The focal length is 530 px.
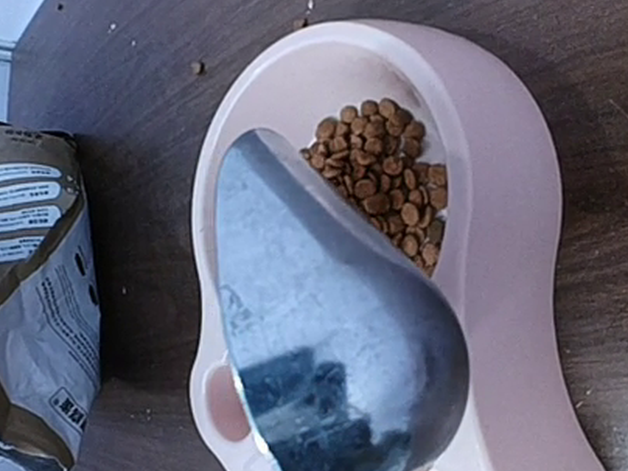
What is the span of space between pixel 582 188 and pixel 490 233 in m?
0.049

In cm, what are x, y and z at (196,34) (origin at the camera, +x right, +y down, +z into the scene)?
(-7.8, -13.6, 33.4)

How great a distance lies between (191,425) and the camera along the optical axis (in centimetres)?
32.2

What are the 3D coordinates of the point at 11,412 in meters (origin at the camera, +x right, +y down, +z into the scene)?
(-0.180, 0.102, 0.265)

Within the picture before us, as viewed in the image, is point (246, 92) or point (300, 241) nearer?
point (300, 241)

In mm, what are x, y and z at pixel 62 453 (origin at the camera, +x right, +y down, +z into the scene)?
(-156, 133, 281)

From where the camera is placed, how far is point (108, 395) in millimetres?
409

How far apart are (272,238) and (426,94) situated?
0.282 feet

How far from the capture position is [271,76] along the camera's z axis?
214mm

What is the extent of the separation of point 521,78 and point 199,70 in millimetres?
211

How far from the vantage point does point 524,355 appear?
0.158 m

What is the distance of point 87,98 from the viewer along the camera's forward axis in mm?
455

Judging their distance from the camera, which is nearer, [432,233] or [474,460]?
[474,460]

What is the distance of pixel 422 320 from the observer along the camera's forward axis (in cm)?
8.6

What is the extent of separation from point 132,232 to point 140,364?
98mm

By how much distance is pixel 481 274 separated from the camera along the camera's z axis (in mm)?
150

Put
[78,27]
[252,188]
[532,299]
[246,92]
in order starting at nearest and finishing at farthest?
[252,188]
[532,299]
[246,92]
[78,27]

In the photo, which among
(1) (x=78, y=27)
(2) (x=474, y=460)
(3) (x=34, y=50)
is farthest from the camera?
(3) (x=34, y=50)

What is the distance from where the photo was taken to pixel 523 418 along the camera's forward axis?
14.9 cm

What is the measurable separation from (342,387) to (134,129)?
0.350 metres

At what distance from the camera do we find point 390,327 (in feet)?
0.279

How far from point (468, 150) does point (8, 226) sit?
33.5 cm
